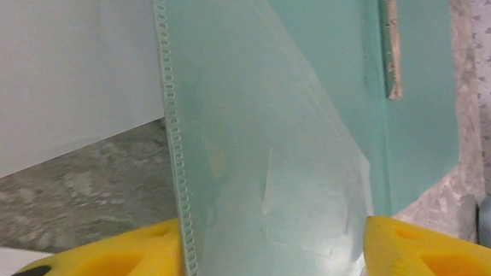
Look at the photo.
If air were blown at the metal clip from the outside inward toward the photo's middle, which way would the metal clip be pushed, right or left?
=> left
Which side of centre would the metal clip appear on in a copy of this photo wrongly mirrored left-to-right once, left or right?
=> left
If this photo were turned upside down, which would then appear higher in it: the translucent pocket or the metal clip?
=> the translucent pocket
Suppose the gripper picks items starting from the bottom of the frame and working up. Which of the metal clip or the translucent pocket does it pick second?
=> the metal clip
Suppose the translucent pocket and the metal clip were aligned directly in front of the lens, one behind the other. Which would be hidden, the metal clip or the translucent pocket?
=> the metal clip
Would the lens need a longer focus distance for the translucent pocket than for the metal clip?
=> no
